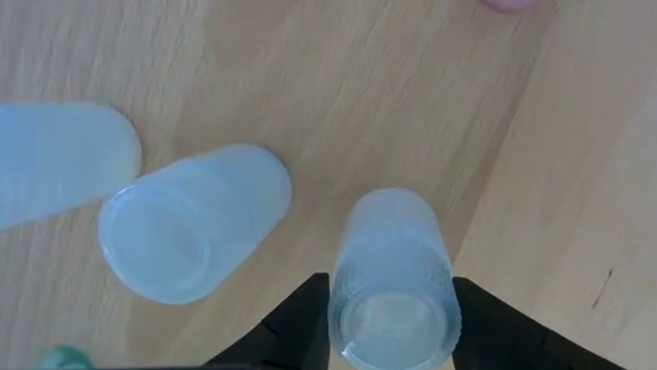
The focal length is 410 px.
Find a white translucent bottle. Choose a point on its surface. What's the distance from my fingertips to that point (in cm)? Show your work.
Where the fingertips would meet: at (397, 298), depth ≈ 11.0 cm
White translucent bottle: at (45, 154), depth ≈ 11.1 cm
Ahead = object depth - fingertip depth = 11.1 - 11.0 = 0.1 cm
Right of the fingertips ≈ -9.7 cm
Down from the fingertips ≈ -3.9 cm
Distance = √(ahead² + right² + down²) = √(0.1² + (-9.7)² + (-3.9)²) = 10.5 cm
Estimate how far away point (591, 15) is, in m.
0.160
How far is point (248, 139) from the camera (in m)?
0.143
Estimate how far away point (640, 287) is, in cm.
19.7
